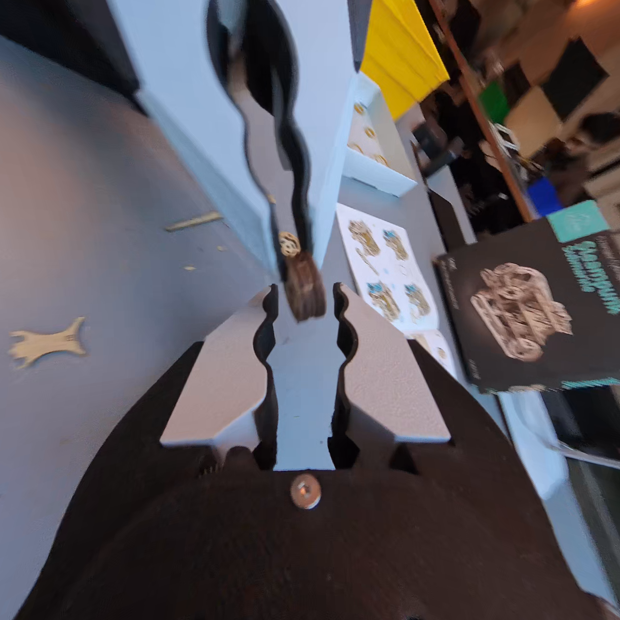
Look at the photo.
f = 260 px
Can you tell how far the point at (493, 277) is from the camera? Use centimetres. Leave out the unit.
34.3
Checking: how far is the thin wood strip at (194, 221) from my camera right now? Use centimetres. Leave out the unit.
18.6
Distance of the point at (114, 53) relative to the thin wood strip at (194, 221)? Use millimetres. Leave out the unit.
126
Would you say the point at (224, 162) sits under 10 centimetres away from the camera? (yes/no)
Yes
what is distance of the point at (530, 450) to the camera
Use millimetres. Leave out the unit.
379
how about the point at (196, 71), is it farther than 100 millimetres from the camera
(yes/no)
No
